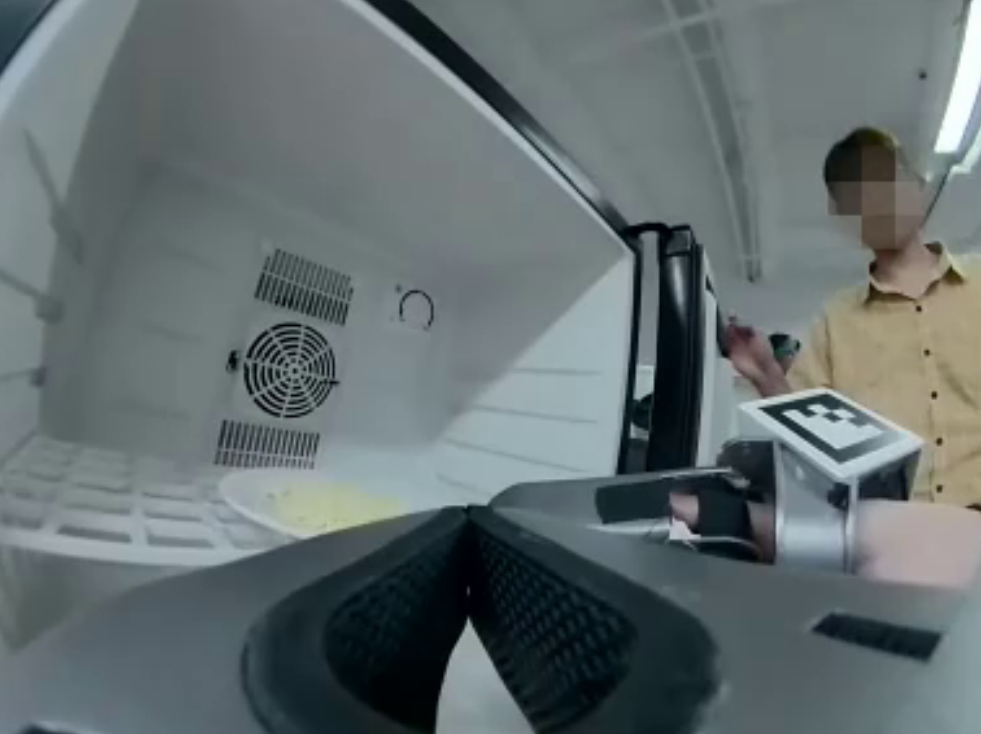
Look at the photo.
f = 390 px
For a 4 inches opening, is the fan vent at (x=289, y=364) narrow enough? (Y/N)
Y
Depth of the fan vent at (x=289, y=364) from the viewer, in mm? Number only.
309
